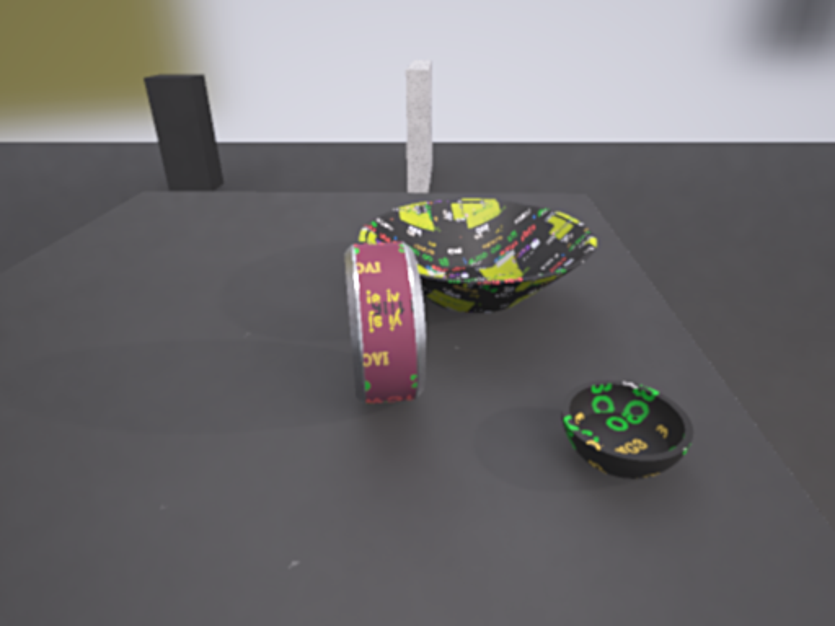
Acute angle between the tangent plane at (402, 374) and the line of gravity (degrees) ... 8°
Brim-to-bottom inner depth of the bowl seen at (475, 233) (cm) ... 4 cm
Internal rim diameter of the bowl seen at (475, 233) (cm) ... 16 cm
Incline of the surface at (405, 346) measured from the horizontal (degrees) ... 77°
